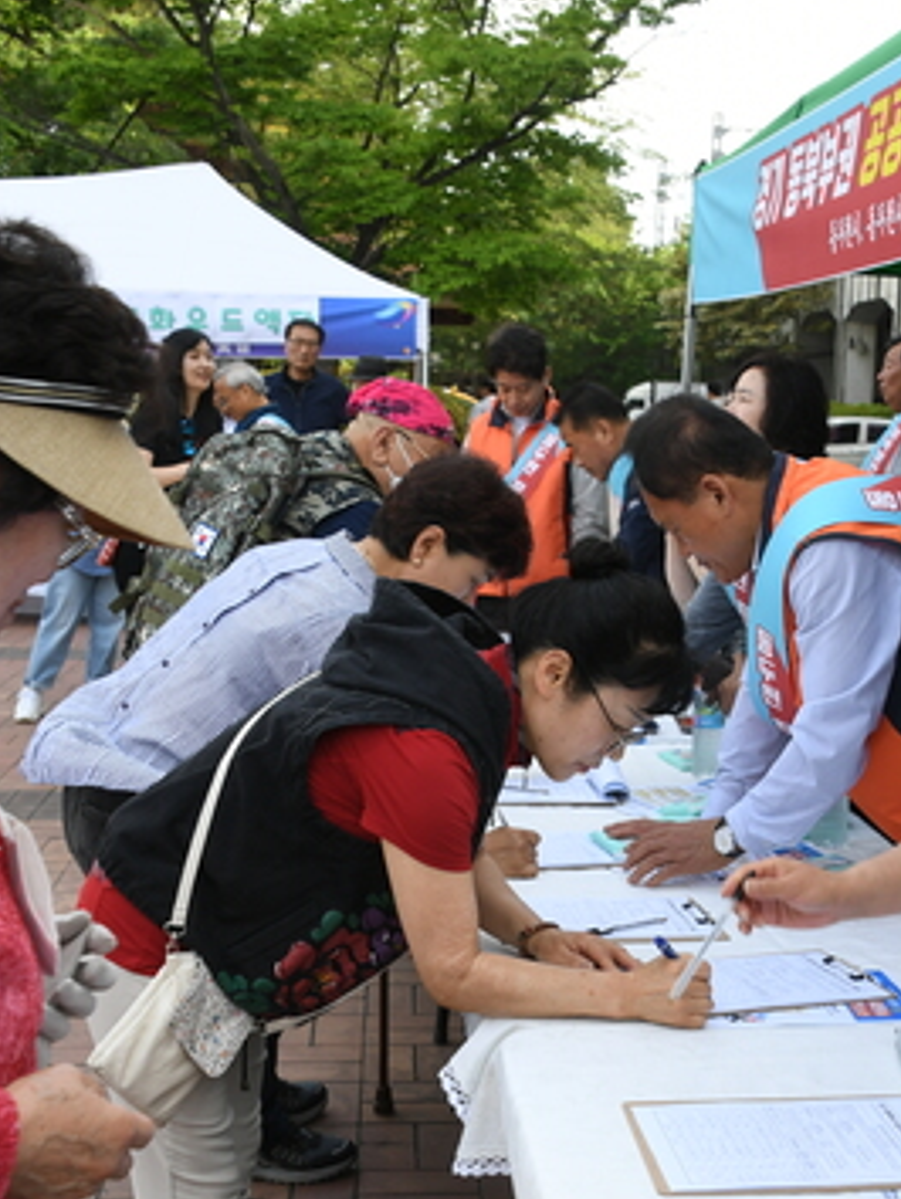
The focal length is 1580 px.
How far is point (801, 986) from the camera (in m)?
2.324
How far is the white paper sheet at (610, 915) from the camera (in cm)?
267.6
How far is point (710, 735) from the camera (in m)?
3.752
